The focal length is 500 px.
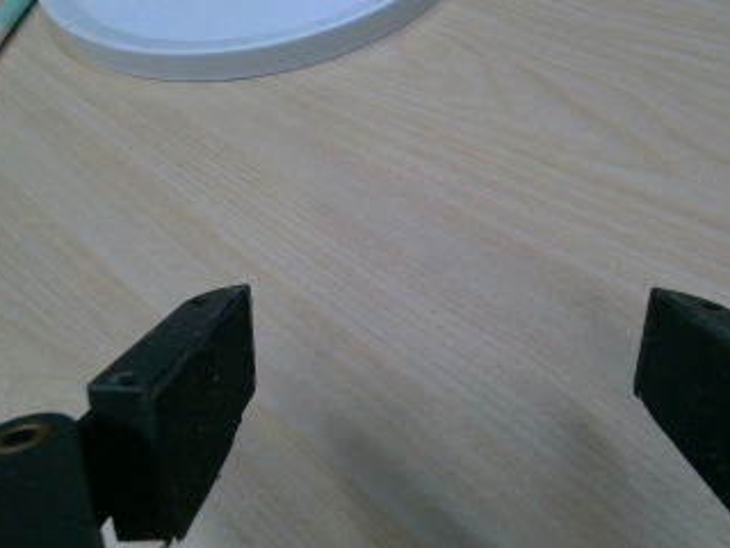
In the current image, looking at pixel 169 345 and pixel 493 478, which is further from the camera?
pixel 493 478

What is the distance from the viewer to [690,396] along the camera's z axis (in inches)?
2.93

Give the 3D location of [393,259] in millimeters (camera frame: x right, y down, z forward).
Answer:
(9, -4, 144)

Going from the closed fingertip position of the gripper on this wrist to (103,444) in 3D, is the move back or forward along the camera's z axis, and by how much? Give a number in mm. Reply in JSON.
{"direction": "back", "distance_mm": 50}

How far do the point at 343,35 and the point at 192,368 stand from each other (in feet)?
0.548

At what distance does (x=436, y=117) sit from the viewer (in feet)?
0.572

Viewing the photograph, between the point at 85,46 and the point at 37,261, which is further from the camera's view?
the point at 85,46

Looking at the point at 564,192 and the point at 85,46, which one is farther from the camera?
the point at 85,46

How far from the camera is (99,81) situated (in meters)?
0.209

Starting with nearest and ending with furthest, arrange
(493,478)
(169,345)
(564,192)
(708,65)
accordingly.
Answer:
1. (169,345)
2. (493,478)
3. (564,192)
4. (708,65)

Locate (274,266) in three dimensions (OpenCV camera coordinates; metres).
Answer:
(-0.026, -0.002, 0.148)

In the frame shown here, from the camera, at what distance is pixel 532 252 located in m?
0.139

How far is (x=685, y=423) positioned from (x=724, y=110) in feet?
0.445

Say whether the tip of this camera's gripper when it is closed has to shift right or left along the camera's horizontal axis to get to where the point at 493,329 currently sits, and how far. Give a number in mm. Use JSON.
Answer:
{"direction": "right", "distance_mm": 18}

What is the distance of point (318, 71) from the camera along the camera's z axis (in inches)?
7.75

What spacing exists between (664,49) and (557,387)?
0.479ft

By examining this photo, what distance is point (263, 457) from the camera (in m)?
0.118

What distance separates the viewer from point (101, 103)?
0.659ft

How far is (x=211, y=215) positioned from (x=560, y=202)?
0.110 metres

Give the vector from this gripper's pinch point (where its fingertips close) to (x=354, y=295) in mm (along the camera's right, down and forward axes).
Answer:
(-19, 0, 27)

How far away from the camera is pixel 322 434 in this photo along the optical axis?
0.119 metres

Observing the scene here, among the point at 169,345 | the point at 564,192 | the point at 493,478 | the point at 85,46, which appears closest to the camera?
the point at 169,345

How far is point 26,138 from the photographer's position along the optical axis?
7.66 inches

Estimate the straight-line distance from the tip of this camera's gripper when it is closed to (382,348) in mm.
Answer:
25

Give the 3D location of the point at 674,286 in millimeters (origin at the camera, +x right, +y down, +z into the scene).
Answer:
(84, 3, 128)

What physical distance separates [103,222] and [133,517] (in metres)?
0.125

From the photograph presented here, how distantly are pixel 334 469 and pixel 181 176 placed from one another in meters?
0.112
